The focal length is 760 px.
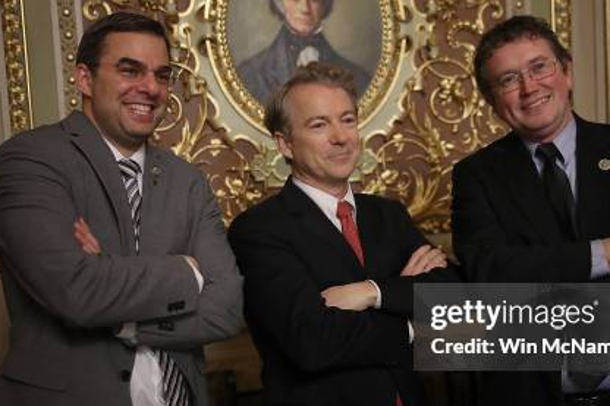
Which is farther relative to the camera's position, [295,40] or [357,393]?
[295,40]

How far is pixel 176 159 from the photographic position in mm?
2081

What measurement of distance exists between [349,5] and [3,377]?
6.98 feet

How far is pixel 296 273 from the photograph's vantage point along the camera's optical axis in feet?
6.18

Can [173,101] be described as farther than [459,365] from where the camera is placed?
Yes

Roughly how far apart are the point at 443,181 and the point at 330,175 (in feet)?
4.85

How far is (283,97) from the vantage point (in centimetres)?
208

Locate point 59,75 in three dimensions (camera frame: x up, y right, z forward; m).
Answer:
(0.50, -0.97, 3.06)

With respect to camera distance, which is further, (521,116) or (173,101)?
(173,101)

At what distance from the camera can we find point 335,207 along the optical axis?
6.74 feet

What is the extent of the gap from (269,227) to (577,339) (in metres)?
0.81

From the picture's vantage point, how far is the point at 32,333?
1796 mm

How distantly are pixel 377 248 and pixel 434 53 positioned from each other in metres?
1.59

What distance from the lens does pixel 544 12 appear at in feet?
11.4

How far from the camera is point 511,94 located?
80.8 inches

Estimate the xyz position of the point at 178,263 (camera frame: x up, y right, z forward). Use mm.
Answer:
(-142, -297, 1801)

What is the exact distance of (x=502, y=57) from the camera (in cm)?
206

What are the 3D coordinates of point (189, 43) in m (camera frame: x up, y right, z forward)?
(0.65, -0.47, 3.17)

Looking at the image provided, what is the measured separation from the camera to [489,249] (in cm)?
194

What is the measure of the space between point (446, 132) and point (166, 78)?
172 cm

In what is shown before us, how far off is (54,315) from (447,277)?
37.7 inches
